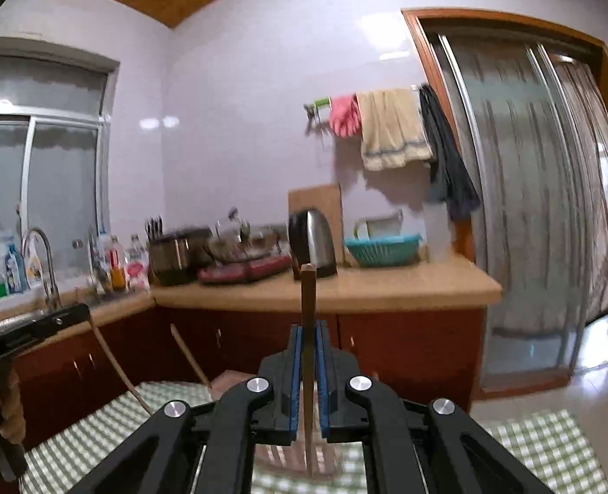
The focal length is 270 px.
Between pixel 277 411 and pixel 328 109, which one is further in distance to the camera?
pixel 328 109

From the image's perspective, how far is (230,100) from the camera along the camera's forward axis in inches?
54.35

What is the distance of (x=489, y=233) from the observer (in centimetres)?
102.7

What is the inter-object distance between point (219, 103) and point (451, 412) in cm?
173.5

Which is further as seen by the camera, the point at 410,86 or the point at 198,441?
the point at 410,86

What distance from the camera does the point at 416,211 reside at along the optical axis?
1.075m

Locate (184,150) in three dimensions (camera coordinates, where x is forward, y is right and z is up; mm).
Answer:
(1543, -775, 636)

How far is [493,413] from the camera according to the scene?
949 millimetres

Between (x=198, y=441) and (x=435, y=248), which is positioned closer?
(x=198, y=441)

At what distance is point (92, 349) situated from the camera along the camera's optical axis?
0.629 m

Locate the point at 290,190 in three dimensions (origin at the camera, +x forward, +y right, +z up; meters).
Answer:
(1.282, -0.064, 0.273)

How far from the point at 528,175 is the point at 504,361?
3.542 ft

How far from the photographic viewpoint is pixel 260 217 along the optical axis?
135.9cm

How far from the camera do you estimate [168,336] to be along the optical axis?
0.923 metres

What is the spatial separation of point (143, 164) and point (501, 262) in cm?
222.9

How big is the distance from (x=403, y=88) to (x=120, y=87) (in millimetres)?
1714

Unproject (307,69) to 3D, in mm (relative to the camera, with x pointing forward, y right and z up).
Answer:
(1188, 15, 939)

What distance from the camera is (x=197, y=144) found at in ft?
4.899

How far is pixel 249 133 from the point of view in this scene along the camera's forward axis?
4.416ft

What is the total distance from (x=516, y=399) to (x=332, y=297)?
4.565 ft

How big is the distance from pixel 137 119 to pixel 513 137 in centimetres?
231.2

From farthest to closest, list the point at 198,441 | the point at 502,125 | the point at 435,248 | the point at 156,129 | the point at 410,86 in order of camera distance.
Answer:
1. the point at 156,129
2. the point at 502,125
3. the point at 410,86
4. the point at 435,248
5. the point at 198,441

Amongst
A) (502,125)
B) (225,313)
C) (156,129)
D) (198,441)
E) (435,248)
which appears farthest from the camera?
(156,129)
